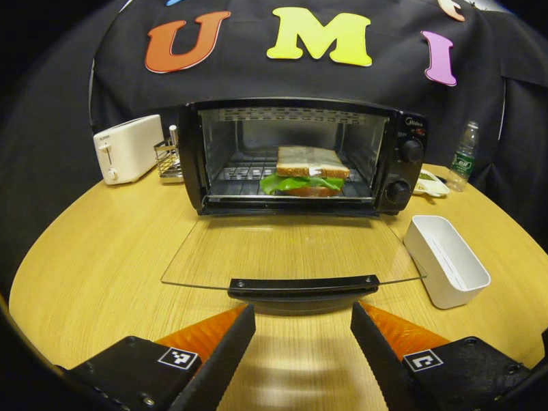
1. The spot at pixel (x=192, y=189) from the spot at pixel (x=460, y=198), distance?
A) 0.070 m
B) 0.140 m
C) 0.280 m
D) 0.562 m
D
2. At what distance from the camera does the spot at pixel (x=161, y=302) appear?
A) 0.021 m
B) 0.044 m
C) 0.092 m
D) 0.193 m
D
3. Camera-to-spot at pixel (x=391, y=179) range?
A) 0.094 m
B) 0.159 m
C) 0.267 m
C
